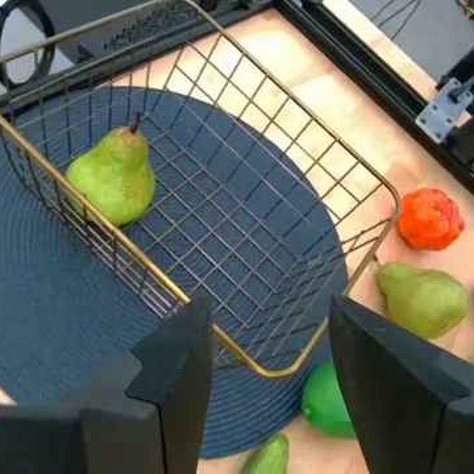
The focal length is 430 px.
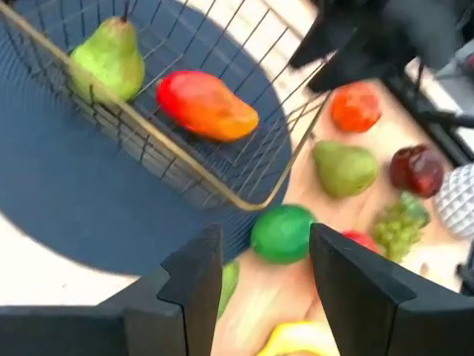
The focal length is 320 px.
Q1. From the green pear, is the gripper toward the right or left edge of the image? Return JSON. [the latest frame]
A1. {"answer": "left"}

